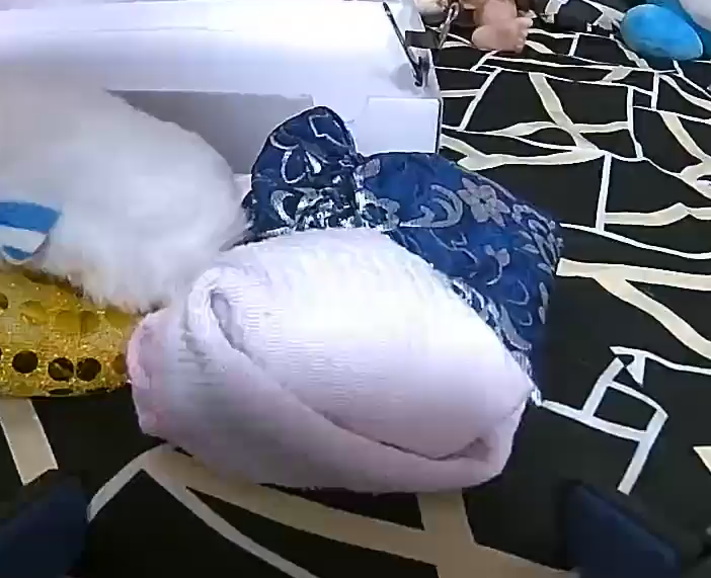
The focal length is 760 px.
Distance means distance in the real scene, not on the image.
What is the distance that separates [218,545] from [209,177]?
0.08m

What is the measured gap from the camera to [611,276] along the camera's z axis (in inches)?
9.46

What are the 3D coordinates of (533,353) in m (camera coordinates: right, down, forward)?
(0.044, 0.016, 0.185)

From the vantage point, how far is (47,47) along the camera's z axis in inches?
17.33

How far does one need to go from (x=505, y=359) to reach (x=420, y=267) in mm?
27

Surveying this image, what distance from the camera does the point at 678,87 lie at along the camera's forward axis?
42.4 cm

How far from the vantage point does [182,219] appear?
15.8cm

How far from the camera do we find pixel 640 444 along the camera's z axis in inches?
6.79

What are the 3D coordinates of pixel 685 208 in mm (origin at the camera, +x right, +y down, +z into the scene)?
(136, -34, 290)

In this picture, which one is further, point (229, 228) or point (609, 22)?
point (609, 22)

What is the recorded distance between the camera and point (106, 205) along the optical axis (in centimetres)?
15.0

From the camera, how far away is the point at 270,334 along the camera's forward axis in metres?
0.14

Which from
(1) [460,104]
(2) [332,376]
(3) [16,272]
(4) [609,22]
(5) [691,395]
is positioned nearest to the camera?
(2) [332,376]

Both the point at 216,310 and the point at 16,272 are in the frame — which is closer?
the point at 216,310

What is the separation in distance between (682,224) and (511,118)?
4.53 inches

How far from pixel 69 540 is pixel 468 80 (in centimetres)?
34.8

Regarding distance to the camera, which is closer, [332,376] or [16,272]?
[332,376]

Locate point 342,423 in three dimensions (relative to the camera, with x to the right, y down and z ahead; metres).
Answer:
(-0.002, 0.025, 0.141)

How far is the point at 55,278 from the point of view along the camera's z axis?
0.539 feet

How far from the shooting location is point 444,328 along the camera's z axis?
0.15m

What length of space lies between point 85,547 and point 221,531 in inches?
1.12

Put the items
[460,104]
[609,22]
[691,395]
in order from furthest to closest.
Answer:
1. [609,22]
2. [460,104]
3. [691,395]
